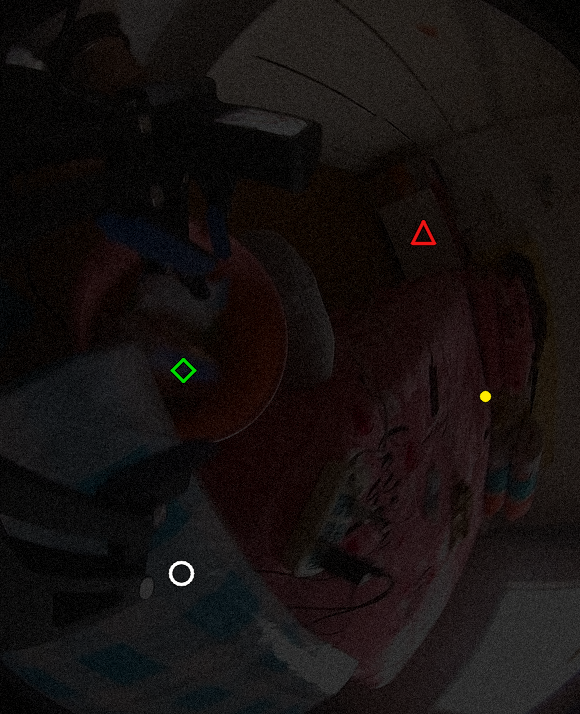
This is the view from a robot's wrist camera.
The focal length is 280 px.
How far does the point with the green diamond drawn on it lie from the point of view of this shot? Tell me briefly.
Maybe 30.7 centimetres.
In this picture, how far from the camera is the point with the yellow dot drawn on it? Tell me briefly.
Depth: 127.7 centimetres.
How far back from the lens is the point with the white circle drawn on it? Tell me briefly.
Around 12.3 centimetres.
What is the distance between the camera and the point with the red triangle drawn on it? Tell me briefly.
Close to 136.5 centimetres.
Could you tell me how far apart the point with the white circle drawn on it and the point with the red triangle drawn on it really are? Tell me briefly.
Estimated: 176.7 centimetres.
